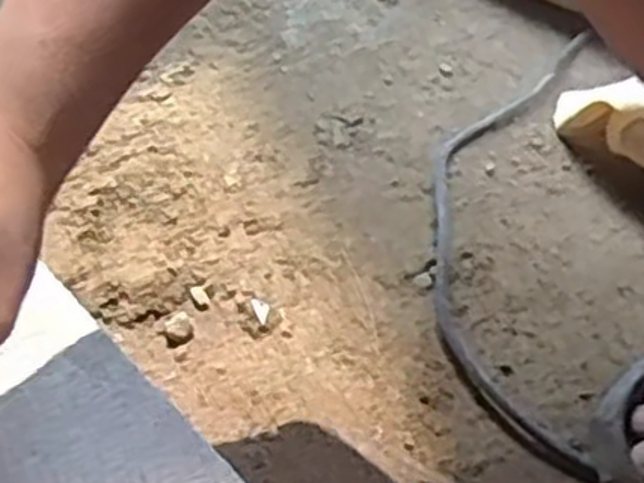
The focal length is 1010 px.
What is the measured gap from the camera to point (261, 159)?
0.67 meters

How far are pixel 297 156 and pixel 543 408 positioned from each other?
0.23m

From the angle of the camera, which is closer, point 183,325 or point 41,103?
point 41,103

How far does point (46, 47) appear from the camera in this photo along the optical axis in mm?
356

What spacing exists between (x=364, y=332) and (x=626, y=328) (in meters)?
0.16

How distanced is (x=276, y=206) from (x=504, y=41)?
249mm

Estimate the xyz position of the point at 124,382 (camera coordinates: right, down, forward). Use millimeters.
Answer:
(-91, 65, 459)

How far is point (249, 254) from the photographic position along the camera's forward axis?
0.62 meters

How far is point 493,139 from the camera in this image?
2.347 ft

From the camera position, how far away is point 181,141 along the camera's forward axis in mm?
674

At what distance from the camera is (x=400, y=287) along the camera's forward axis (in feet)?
2.03

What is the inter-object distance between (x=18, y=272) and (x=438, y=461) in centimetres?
28.8

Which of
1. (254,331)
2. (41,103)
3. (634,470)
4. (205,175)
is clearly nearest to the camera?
(41,103)

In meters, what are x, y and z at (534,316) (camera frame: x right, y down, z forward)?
(0.125, 0.044, 0.623)

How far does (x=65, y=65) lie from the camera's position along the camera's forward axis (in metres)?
0.36

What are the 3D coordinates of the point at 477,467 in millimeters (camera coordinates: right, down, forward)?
(81, 119, 551)

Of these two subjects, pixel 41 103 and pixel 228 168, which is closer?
pixel 41 103

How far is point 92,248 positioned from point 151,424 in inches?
7.14

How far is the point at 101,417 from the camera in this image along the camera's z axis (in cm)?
44.5

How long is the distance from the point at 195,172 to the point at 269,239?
71 millimetres

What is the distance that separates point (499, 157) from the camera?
704 millimetres

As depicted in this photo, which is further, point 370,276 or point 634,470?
point 370,276

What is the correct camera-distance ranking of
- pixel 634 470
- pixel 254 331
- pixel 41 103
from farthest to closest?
pixel 254 331, pixel 634 470, pixel 41 103
